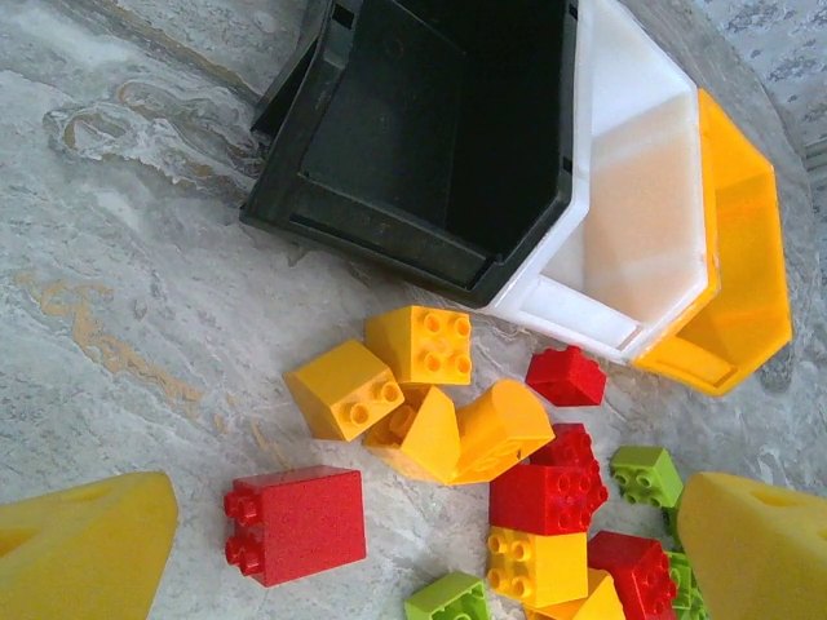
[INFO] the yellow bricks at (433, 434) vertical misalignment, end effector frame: down 67 millimetres
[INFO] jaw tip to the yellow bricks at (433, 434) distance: 121 millimetres
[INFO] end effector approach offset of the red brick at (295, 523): 55 millimetres
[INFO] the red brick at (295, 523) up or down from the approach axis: down
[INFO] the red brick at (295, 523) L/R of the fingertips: left
